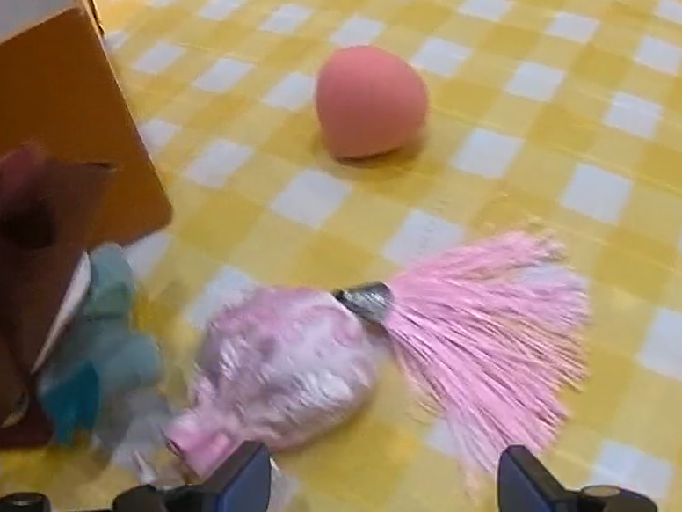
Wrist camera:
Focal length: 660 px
Question: Is a leftward move in the image the correct choice for getting from the pink tassel to the pink ball?
Answer: yes

Question: To look directly at the pink tassel, should a person sharing the camera's viewpoint turn right or left?
Answer: right

